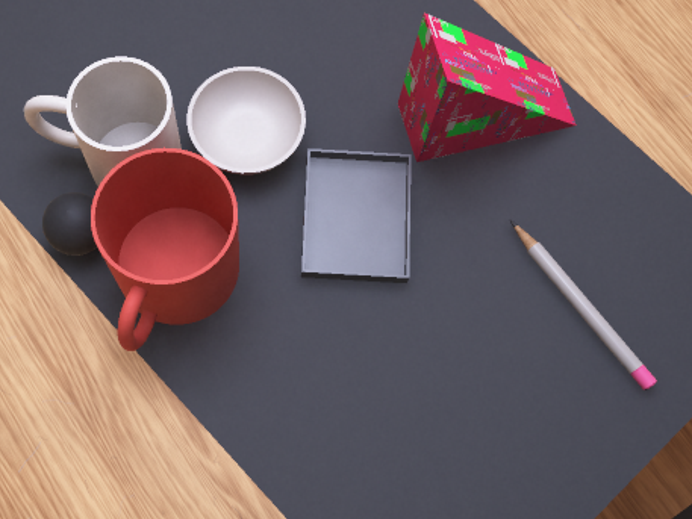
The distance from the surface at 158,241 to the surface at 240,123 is 0.108 m.
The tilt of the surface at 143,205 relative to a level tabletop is 89 deg.
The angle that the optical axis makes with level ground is 70 deg.
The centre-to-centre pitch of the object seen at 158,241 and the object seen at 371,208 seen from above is 0.129 m.
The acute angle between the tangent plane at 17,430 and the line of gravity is 90 deg.
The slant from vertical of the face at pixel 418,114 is 0 deg.
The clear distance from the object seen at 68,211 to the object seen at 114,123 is 0.013 m.
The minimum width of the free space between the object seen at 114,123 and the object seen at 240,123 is 0.007 m.
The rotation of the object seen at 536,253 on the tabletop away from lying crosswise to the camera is 53 deg.
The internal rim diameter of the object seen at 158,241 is 0.082 m.
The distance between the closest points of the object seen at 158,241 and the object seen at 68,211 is 0.008 m.
